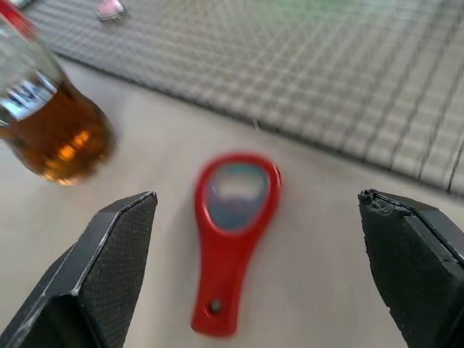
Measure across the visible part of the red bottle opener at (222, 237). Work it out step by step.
True size ≈ 9.0 cm
Edge pixels: (192, 329), (251, 153)
Size in the image = sqrt((251 - 192)^2 + (329 - 153)^2) = 186 px
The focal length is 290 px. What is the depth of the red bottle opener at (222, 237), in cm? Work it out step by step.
Distance = focal length * true size / size in the image = 290 * 9.0 / 186 = 14.0 cm
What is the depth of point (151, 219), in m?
0.10
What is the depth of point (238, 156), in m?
0.16
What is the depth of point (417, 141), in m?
0.15
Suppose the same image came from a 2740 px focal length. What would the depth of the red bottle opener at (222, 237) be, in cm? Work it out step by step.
Distance = focal length * true size / size in the image = 2740 * 9.0 / 186 = 132.6 cm
